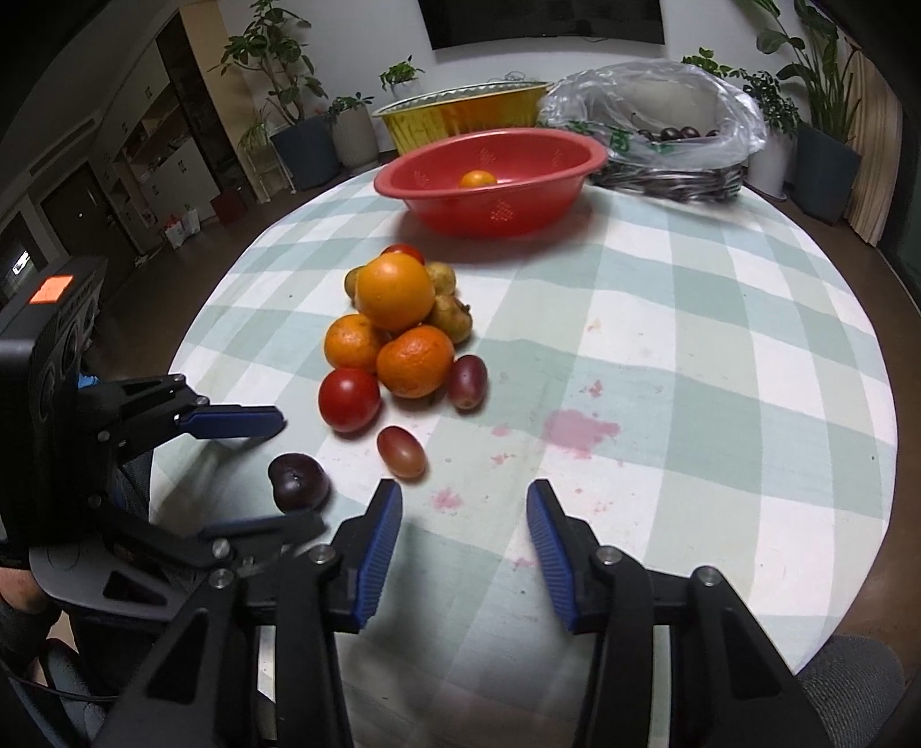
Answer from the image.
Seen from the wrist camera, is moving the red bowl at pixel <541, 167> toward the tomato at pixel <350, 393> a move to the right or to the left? Left.
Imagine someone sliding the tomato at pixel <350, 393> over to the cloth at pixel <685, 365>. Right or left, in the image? Right.
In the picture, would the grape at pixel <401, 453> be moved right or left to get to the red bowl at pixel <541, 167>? Right.
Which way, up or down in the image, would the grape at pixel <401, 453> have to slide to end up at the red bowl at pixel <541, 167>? Up.
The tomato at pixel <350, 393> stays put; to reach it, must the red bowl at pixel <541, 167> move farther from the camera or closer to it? Closer.
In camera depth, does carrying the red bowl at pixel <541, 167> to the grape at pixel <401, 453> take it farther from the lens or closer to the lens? Closer.
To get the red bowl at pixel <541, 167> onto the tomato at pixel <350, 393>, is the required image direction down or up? Down.
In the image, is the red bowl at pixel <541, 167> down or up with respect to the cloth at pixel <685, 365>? Up.
